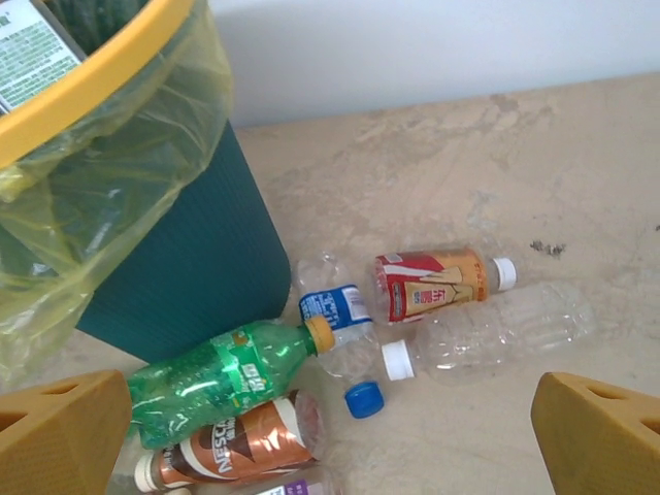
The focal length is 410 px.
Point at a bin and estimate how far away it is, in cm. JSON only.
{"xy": [101, 152], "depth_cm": 20.0}
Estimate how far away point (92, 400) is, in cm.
8.2
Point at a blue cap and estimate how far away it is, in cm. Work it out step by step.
Location: (365, 401)
Opposite edges: (347, 407), (381, 393)
Size in pixels = √((381 − 347)² + (407 − 393)²) = 37 px
Physical size ≈ 3.0 cm
Depth = focal length × physical size ÷ size in pixels = 410 × 3.0 ÷ 37 = 33.2 cm
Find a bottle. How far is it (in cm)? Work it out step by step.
Location: (243, 368)
Opposite edges: (214, 339), (246, 410)
Size in pixels = √((246 − 214)² + (410 − 339)²) = 78 px
Physical size ≈ 5.9 cm
Depth = focal length × physical size ÷ size in pixels = 410 × 5.9 ÷ 78 = 31.0 cm
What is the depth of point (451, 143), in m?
0.529
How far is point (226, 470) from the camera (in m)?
0.308
